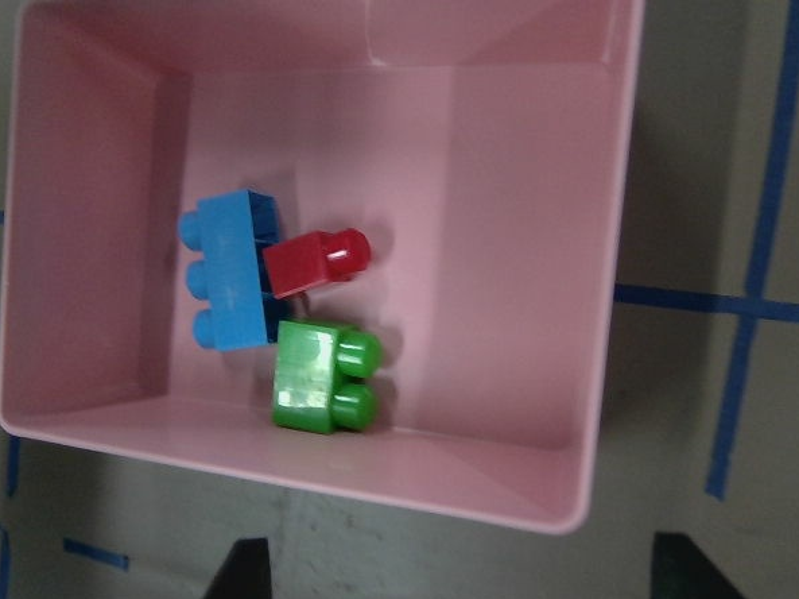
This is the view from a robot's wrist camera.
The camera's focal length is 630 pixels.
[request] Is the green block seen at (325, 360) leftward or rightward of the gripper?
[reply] left
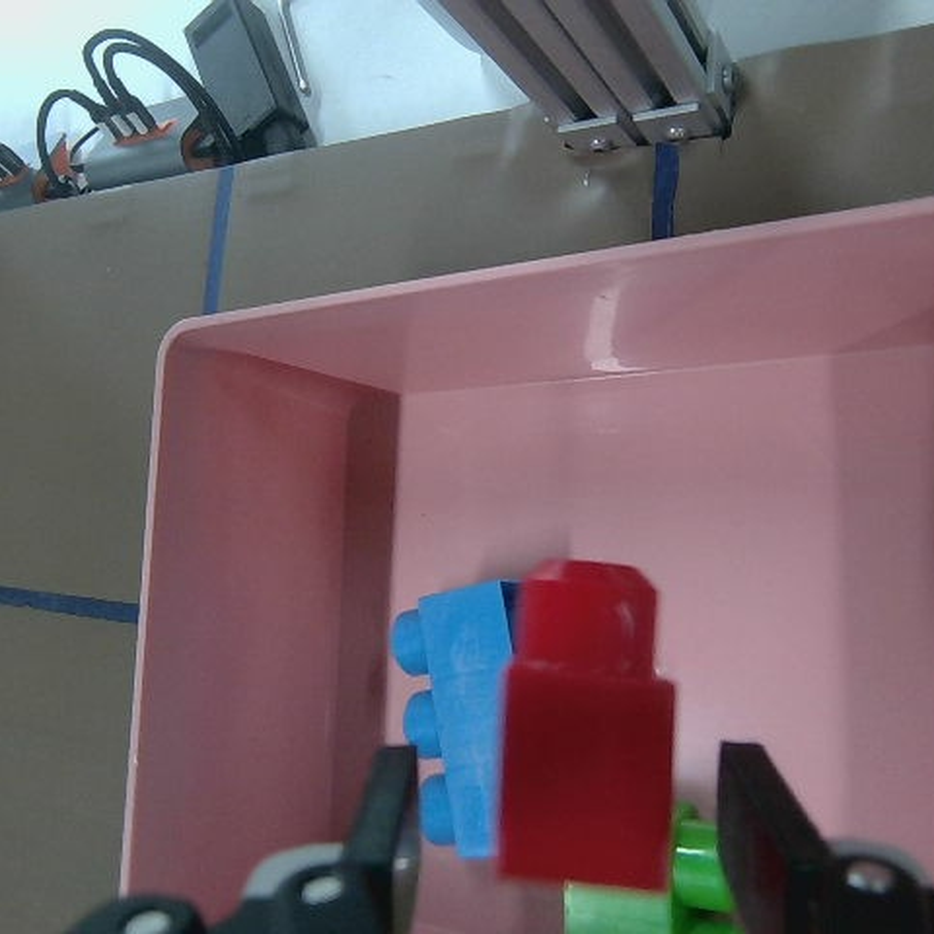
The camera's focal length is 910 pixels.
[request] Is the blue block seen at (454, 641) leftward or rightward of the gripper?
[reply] left
